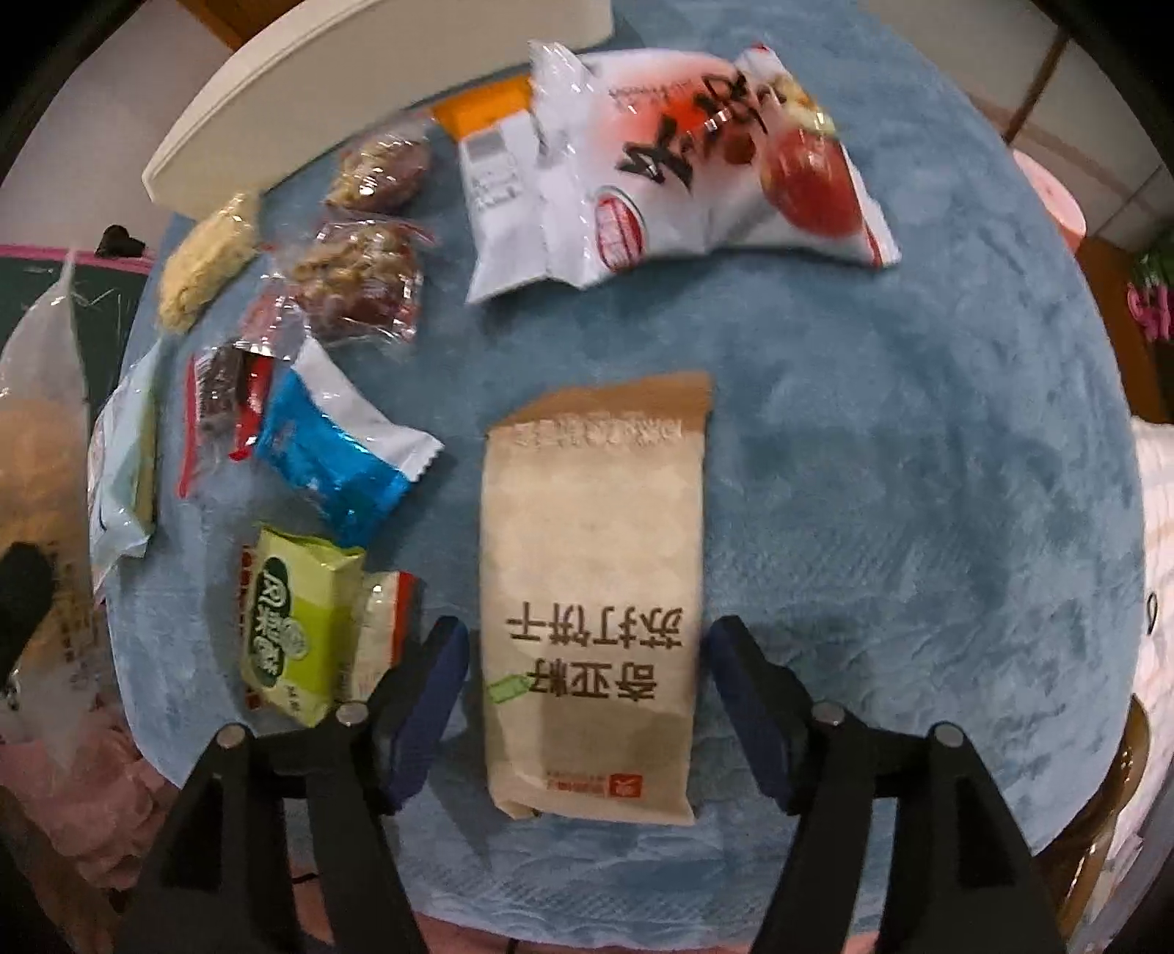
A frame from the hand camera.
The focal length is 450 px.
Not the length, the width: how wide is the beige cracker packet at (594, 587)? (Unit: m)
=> 0.057 m
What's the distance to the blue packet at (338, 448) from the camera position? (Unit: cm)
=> 12.4 cm
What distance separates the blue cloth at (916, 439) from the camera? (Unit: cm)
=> 10.8 cm
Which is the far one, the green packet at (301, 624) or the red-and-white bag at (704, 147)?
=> the green packet
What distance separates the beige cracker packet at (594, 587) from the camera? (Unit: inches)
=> 4.3 in
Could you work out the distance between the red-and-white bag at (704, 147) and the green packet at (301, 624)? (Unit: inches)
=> 6.9 in
